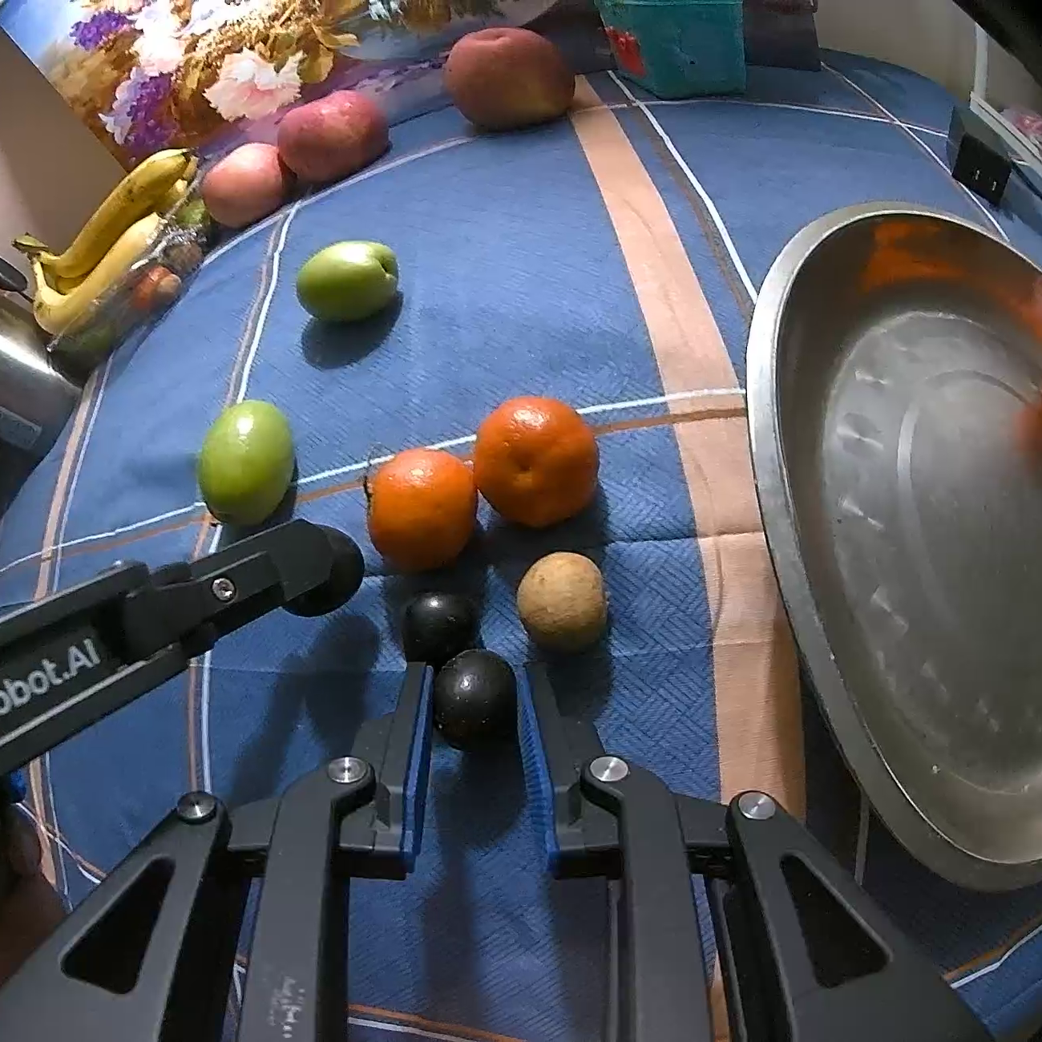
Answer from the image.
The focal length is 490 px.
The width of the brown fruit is 23 mm.
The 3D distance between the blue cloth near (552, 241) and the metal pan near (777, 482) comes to 141 mm.
